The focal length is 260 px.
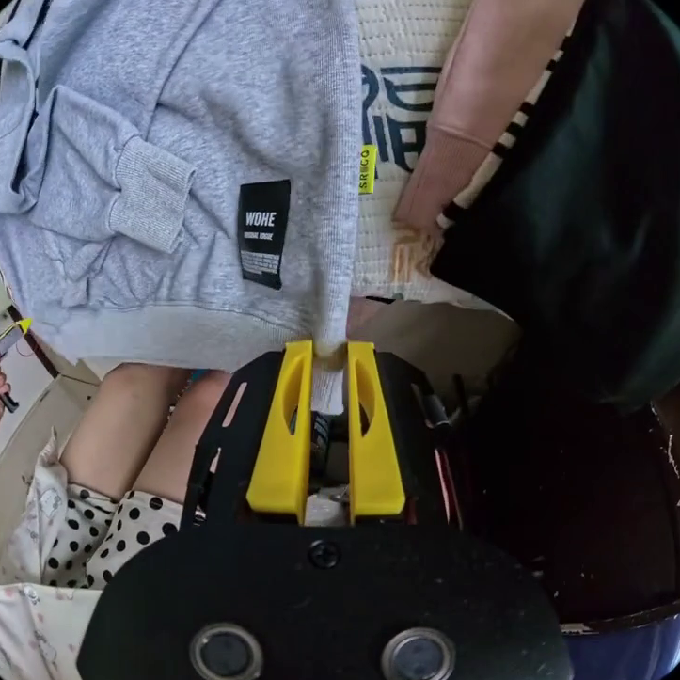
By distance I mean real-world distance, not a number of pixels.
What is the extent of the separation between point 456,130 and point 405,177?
0.06m

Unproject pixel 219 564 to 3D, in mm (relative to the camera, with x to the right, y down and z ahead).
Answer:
(-24, 45, 38)

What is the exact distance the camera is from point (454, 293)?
0.849 feet

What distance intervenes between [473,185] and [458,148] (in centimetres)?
2.9

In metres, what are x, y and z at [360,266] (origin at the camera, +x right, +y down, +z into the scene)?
(0.021, -0.072, 0.254)

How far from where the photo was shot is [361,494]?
60 mm

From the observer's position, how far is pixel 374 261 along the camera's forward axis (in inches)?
9.85

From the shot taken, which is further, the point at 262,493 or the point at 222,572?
the point at 262,493

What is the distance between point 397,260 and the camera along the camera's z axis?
245mm

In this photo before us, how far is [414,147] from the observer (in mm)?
173

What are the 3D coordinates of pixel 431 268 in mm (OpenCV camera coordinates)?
(85, -66, 232)

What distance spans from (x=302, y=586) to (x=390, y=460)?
0.132 feet

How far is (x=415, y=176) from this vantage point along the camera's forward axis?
0.18 m

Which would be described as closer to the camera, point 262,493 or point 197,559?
point 197,559

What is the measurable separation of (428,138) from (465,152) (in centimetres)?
3.0

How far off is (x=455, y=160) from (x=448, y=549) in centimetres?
21.3

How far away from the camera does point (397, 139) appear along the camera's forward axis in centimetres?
17.2

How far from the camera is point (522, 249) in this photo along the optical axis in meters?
0.14

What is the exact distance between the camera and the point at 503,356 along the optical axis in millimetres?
913

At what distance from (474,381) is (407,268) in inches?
37.17
